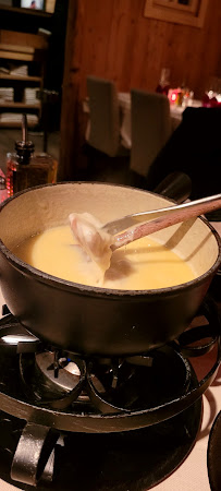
Compute the depth of the glass bottle @ (28,166) in camera coordinates. (in mm) Tell me briefly. -> 921 millimetres.
Compute the depth of the spot at (101,271) in camera coordinates. (in mm) Tell me briefly. -> 618 millimetres.
Compute the depth of the bottle cap in camera coordinates. (in mm) Tell me briefly. -> 900 millimetres.
